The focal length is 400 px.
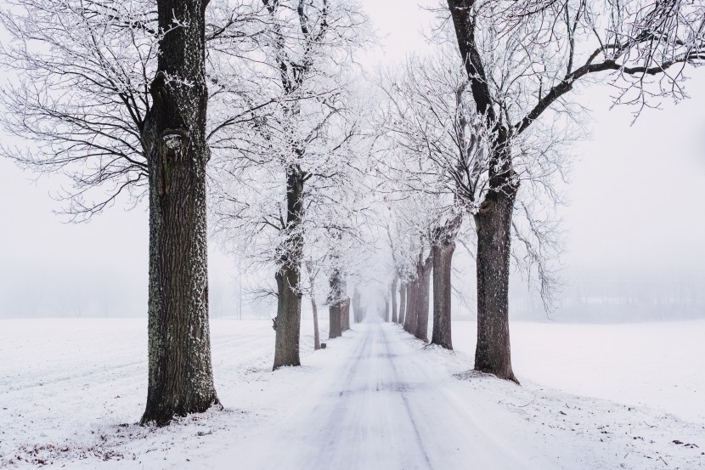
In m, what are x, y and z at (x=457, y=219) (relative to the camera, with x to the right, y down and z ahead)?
(4.10, -0.60, 15.55)

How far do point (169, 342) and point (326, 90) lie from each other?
6647 millimetres

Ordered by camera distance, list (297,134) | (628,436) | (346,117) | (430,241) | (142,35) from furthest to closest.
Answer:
(430,241) > (346,117) > (297,134) > (142,35) > (628,436)

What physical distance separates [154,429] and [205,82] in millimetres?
5167

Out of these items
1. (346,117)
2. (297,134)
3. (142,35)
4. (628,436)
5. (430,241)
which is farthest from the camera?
(430,241)

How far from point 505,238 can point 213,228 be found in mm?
8300

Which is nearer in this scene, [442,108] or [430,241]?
[442,108]

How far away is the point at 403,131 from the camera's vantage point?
995 cm

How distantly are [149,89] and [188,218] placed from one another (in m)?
2.06

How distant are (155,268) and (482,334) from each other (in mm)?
7473

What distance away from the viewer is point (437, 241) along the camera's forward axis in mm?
17344

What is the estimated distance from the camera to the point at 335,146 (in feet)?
39.2

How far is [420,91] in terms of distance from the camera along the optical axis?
10.8 m

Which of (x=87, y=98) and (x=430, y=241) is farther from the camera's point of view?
(x=430, y=241)

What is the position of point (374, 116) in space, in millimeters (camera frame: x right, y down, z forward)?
(632, -3472, 11609)

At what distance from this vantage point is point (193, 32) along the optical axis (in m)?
6.19

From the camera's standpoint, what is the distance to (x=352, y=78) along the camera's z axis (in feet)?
38.5

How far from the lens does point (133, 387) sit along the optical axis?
12.5 m

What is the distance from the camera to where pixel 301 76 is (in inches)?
387

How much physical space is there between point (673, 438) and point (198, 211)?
703cm

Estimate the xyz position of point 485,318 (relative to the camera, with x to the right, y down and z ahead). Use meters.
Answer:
(3.25, 2.03, 9.72)

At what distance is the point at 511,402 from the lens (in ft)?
22.5

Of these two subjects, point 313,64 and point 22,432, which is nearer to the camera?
point 22,432
